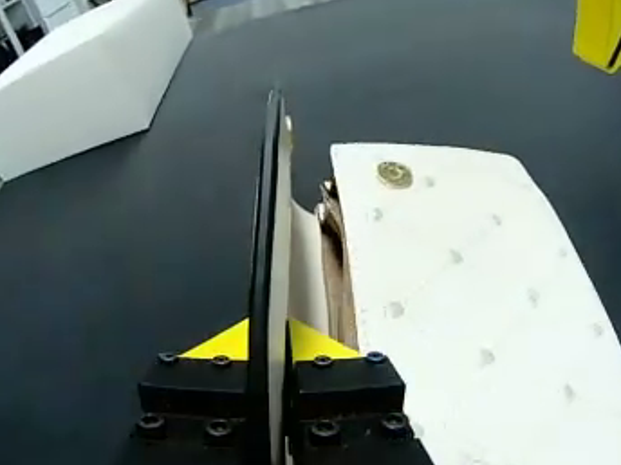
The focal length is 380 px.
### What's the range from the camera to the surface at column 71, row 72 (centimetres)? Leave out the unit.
38.9

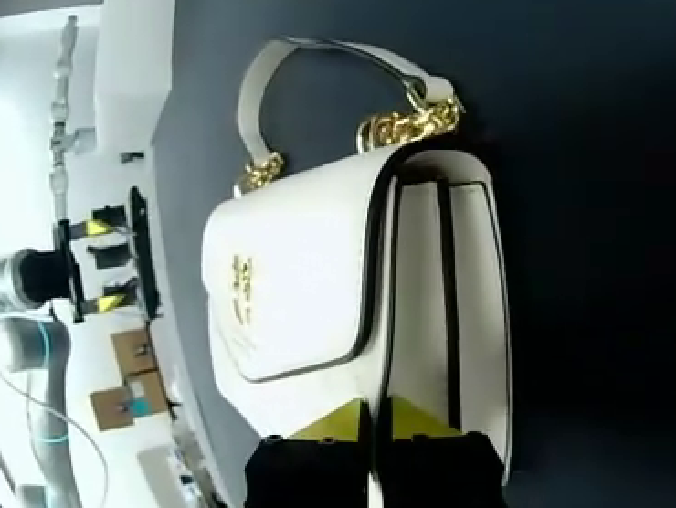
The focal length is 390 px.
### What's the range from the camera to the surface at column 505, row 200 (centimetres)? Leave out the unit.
11.9

